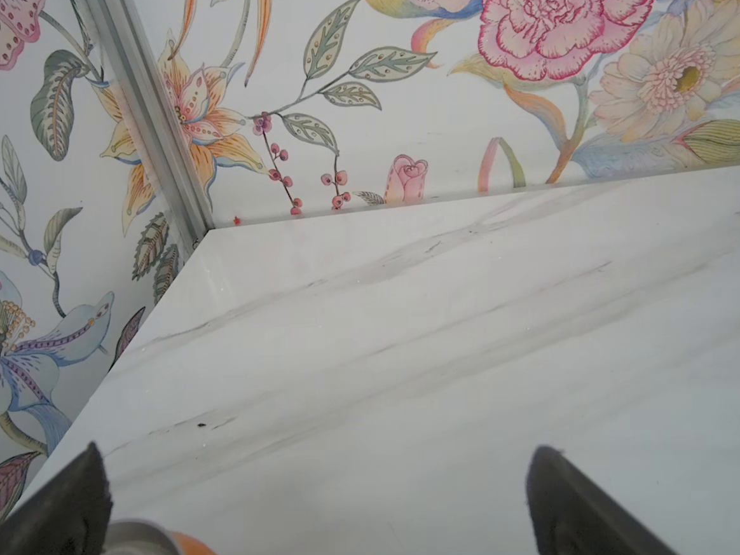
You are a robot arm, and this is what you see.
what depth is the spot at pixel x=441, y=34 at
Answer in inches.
16.9 in
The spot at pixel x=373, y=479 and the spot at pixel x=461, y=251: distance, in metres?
0.210 m
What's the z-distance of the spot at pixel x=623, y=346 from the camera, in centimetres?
29.1 cm
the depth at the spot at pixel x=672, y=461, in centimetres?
23.4 cm
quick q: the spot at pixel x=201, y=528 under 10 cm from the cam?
No
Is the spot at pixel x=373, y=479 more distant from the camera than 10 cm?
Yes
